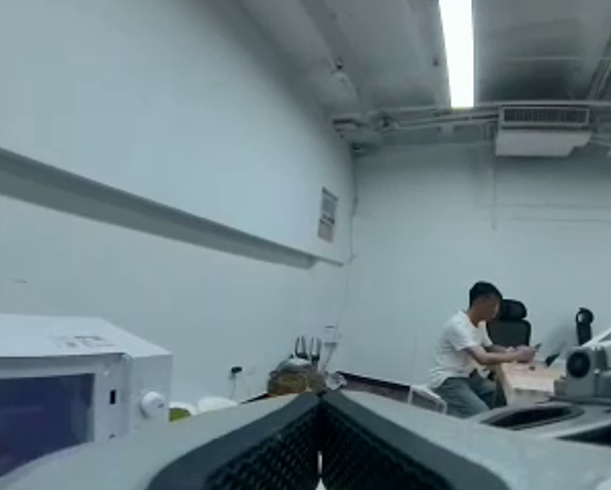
Operator: So how far away from us is the spot at pixel (491, 128) in this picture in meters? Return JSON.
Robot: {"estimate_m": 3.2}
Operator: How far from the camera would you say the spot at pixel (140, 195) is in meters? Return JSON.
Robot: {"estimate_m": 1.5}
Operator: how far apart the spot at pixel (140, 195) and the spot at pixel (542, 148)
Answer in meters. Return JSON.
Robot: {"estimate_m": 3.7}
Operator: What depth does the camera see the spot at pixel (140, 158) at in meters? Return JSON.
Robot: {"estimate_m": 1.5}
Operator: which one is more distant the spot at pixel (497, 50) or the spot at pixel (542, 148)
Return JSON.
Robot: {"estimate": "spot at pixel (542, 148)"}
Operator: The spot at pixel (302, 111) is how far from the camera in meters? Return JSON.
Robot: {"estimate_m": 2.8}
Operator: What is the distance between the camera and the spot at pixel (433, 50) in meters? Return JSON.
Robot: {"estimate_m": 2.3}
Operator: Estimate how far the spot at pixel (140, 158) lies from the spot at pixel (302, 111) in the physical scene. Answer in meters. Return JSON.
Robot: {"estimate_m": 1.8}
